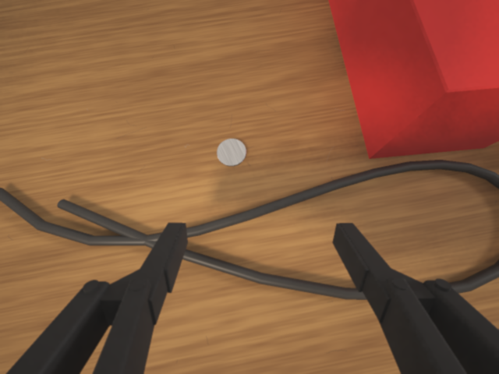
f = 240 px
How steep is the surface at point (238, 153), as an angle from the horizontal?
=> 0 deg
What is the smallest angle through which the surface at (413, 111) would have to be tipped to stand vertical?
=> 0 deg
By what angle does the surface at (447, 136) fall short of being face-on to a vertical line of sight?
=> 90 deg
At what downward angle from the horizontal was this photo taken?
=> 73 deg
